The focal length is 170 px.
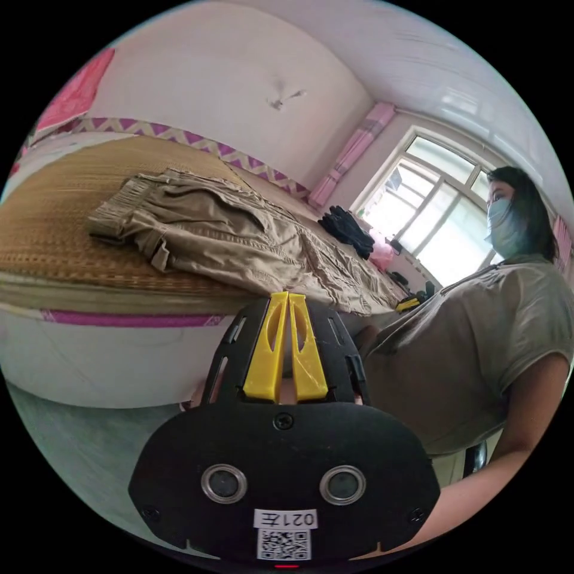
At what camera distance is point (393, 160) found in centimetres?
211.4

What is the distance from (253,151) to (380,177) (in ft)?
7.34

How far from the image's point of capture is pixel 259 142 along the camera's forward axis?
2.00 meters

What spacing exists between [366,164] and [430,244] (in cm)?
180.7

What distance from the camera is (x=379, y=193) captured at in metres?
2.50

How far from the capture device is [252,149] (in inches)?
81.17

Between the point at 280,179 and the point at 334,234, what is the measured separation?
2.07 m

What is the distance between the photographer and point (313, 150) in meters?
2.45

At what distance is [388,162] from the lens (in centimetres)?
214.2

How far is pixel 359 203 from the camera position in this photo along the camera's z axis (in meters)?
2.68

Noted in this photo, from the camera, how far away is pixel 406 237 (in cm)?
228.5

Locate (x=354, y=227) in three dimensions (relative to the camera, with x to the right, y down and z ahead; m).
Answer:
(0.618, -0.609, 1.442)

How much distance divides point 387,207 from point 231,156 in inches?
106.82

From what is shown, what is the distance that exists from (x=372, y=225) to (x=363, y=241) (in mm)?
1576

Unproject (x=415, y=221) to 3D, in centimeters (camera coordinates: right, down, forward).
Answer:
(204.6, -115.2, 213.5)

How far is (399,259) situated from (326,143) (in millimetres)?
2481

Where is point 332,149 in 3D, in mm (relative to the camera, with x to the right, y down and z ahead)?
(844, -2778, 2510)

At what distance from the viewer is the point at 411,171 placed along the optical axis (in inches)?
79.35
